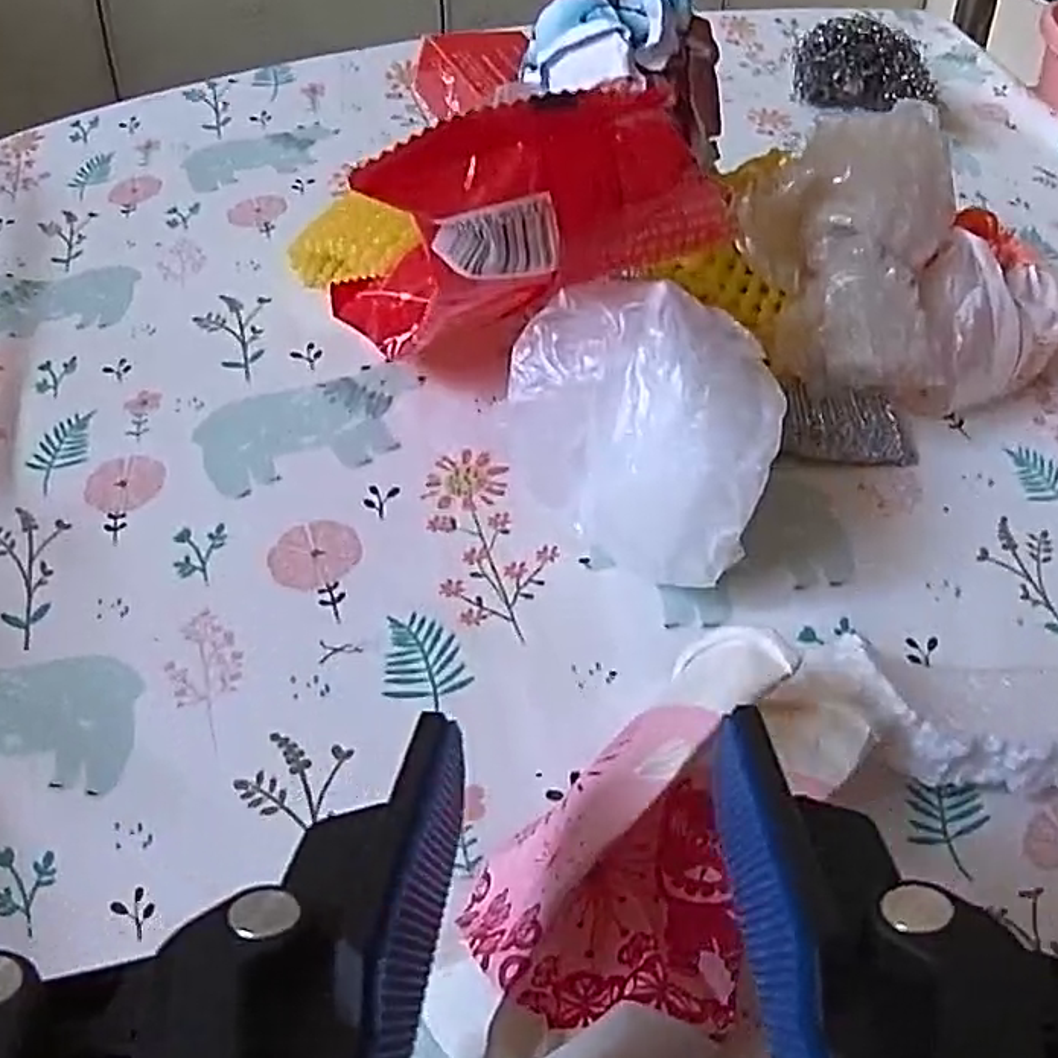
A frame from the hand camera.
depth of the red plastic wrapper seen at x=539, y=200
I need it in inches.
Around 7.0 in.

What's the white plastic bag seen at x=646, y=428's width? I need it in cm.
Around 5.9 cm.

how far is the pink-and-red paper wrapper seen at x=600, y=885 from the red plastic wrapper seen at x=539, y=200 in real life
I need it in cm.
Around 12.6 cm.

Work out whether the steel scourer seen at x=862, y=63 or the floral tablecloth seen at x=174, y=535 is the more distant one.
The steel scourer.

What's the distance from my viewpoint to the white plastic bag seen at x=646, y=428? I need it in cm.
Around 18.6 cm.

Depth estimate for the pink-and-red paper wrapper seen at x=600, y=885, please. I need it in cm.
Around 13.8 cm.

